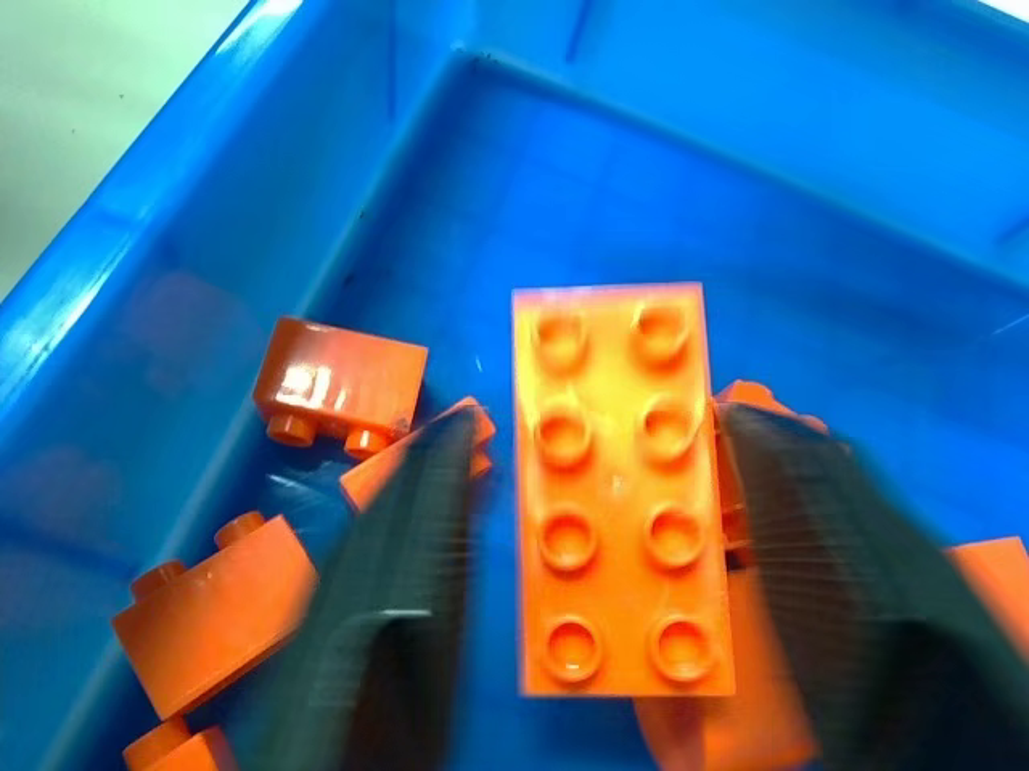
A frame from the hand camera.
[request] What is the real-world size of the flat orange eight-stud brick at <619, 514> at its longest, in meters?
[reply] It comes to about 0.062 m.
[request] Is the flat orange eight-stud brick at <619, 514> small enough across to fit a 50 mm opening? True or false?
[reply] true
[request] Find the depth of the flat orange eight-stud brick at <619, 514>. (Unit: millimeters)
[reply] Close to 95 mm.
